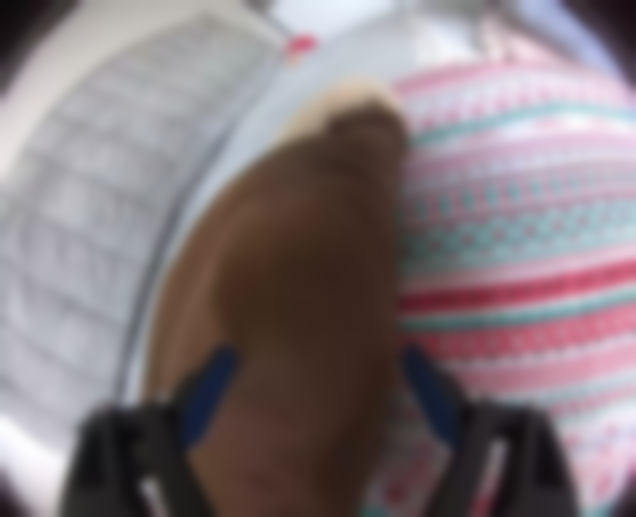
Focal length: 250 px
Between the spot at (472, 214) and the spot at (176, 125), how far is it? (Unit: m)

The straight-line distance between the spot at (176, 125) and the spot at (472, 214) is 0.757 m.

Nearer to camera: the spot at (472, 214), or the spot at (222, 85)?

Out of the spot at (472, 214) and the spot at (222, 85), closest to the camera is the spot at (472, 214).

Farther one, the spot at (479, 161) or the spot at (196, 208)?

Given the spot at (479, 161) and the spot at (196, 208), the farther one from the lens is the spot at (196, 208).

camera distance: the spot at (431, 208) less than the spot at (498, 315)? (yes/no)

no

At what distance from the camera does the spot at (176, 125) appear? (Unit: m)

The camera depth at the spot at (176, 125) is 0.516 m.

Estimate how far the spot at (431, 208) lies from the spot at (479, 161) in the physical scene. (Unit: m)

Going straight from the spot at (479, 161) to the spot at (431, 208) covers 0.058 m.

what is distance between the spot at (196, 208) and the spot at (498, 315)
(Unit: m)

The distance of the spot at (196, 208) from the spot at (498, 315) is about 0.556 m.

